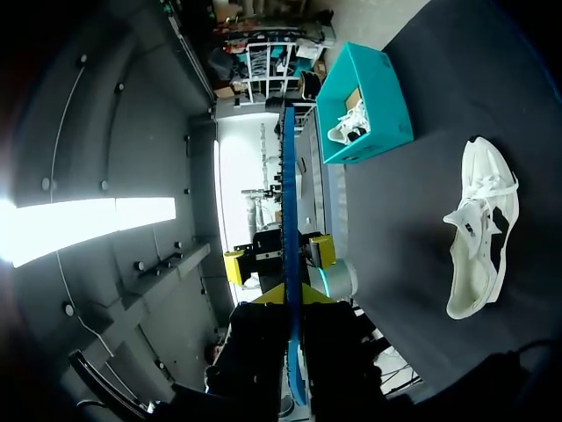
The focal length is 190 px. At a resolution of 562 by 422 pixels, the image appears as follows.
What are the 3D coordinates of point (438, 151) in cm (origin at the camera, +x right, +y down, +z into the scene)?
(31.3, -14.1, 29.4)

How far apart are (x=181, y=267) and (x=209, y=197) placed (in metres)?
2.262

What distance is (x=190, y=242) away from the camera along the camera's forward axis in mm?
4318

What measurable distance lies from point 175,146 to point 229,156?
5.101ft

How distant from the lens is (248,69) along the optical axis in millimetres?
2701

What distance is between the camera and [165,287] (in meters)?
2.227

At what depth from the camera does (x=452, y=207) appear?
279mm

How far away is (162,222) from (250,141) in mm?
3047

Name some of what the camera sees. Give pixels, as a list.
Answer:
- insole [289, 221]
- shoe [482, 229]

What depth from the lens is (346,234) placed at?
90.4 cm

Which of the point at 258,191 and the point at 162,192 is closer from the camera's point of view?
the point at 258,191

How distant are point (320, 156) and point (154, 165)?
336.8cm

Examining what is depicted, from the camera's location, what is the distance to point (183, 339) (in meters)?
2.740

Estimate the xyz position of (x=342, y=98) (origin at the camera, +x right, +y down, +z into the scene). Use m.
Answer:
(0.199, -0.500, 0.648)

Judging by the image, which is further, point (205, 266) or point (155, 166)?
point (205, 266)

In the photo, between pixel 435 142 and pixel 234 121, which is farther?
pixel 234 121

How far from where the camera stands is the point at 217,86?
3527 mm

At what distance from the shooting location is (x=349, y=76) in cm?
48.8
